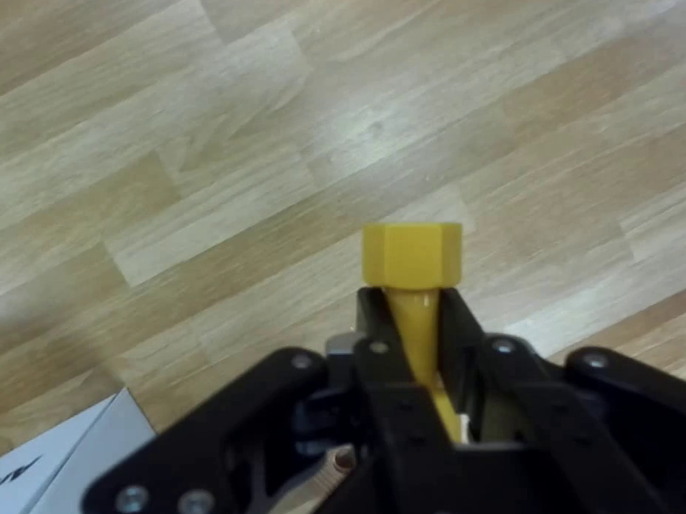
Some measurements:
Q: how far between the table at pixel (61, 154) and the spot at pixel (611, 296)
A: 29.0 cm
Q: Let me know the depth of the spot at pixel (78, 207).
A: 25.9 cm
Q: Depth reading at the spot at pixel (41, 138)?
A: 25.2 cm
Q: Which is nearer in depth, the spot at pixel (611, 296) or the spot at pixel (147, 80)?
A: The spot at pixel (147, 80)
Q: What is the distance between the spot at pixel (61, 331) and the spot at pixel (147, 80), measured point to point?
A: 13.2 cm
